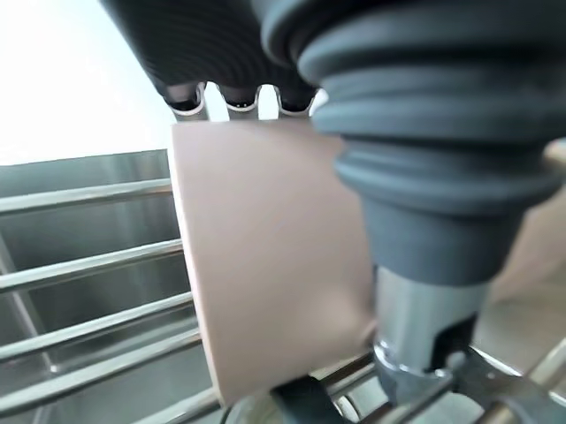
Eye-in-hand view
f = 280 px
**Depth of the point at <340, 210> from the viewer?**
Approx. 79 mm

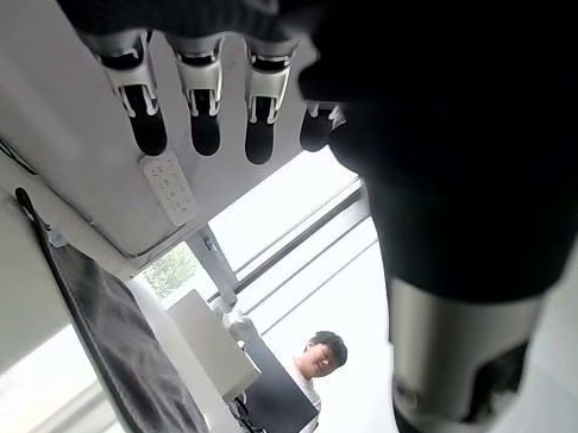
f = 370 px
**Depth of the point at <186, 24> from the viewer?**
Approx. 73 mm

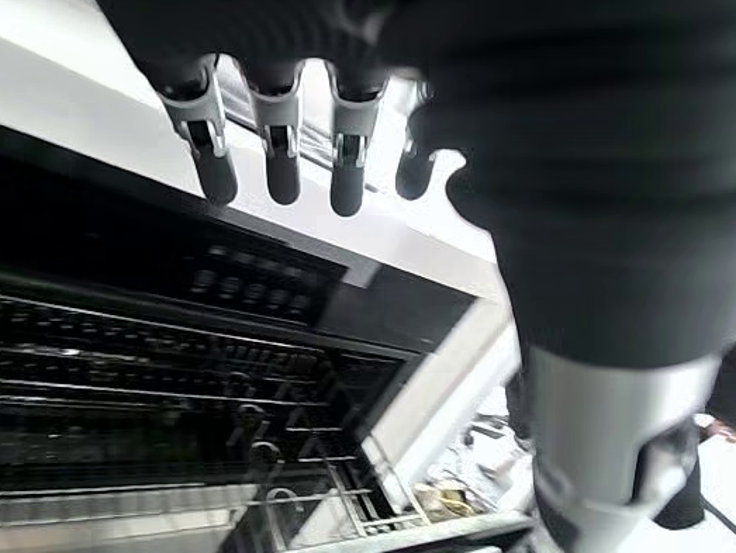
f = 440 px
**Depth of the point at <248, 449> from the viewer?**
Approx. 536 mm

